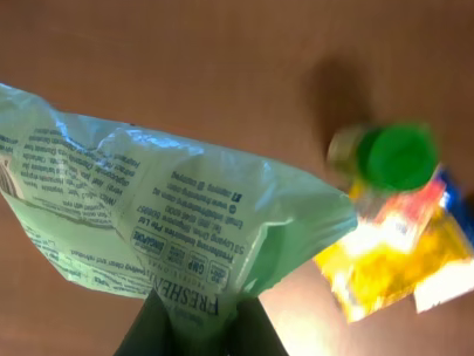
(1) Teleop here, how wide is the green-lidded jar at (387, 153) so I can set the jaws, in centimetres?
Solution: It measures about 5.6 centimetres.
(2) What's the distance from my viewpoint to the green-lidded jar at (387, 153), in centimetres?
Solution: Approximately 33.2 centimetres.
